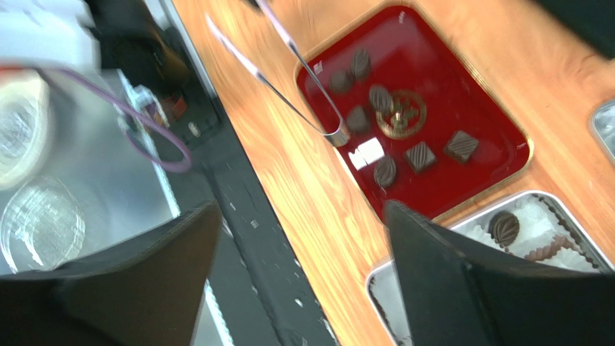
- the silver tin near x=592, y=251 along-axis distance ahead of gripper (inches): 1.1
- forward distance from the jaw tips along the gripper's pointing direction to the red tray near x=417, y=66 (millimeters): 239
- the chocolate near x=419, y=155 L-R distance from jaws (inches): 4.8 right
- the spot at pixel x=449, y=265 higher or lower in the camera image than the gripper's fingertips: lower
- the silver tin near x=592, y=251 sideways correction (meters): 0.238 right
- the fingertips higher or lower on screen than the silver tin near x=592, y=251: higher
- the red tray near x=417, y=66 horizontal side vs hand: right
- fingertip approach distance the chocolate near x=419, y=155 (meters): 0.139
